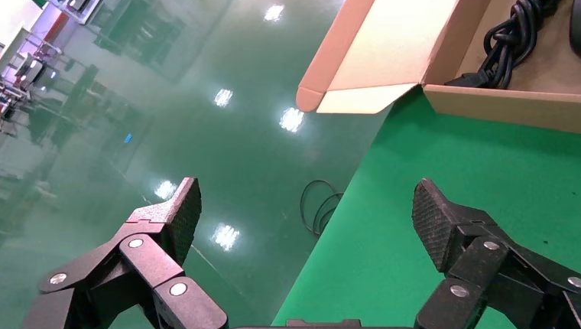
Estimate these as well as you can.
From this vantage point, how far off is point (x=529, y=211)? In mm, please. 296 mm
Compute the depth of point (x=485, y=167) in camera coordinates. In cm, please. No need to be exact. 33 cm
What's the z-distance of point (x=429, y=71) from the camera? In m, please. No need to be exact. 0.38 m
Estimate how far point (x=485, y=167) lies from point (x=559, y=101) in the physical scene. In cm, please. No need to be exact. 8 cm
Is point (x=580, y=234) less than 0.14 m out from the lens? No
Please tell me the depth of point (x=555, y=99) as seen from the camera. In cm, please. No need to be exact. 28 cm
